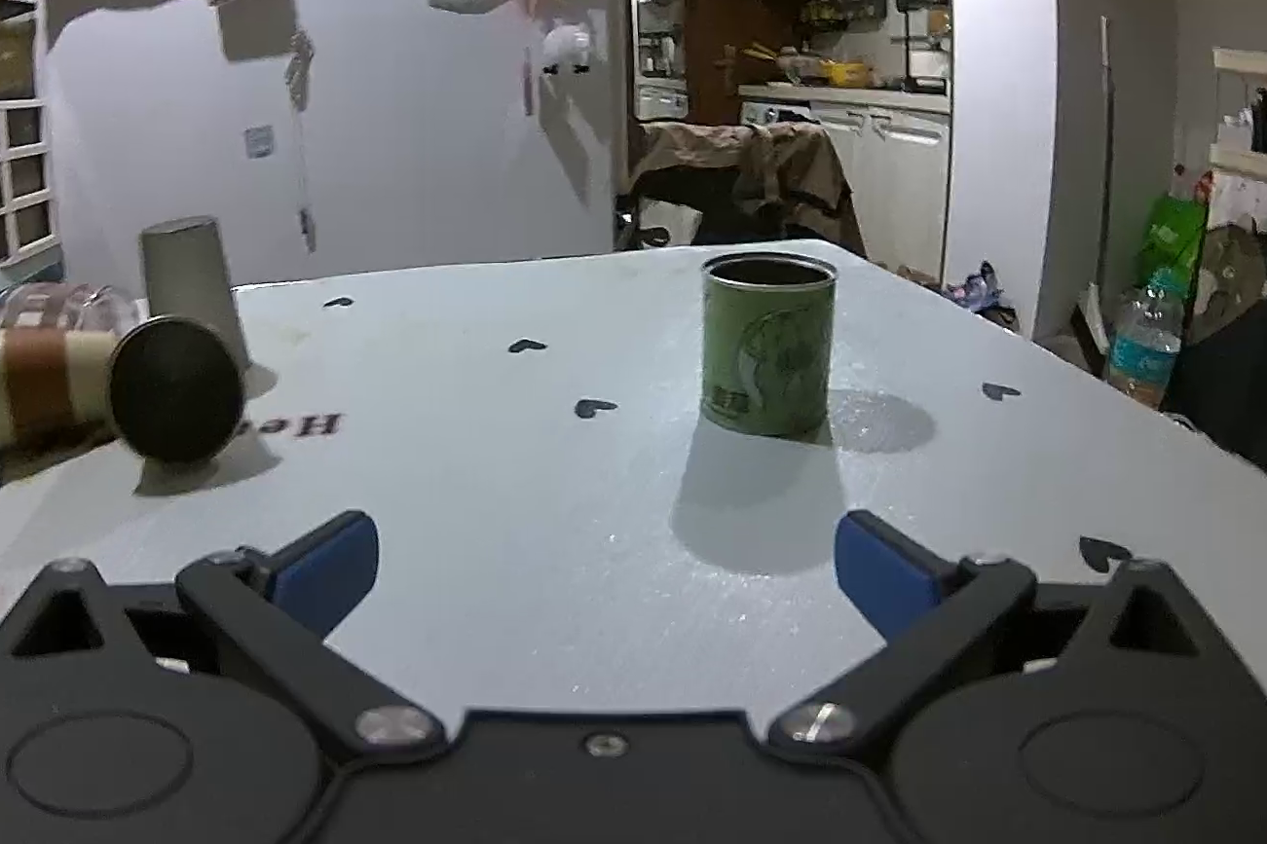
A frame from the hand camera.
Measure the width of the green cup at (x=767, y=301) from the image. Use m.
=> 0.069
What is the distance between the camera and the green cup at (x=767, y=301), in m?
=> 0.364
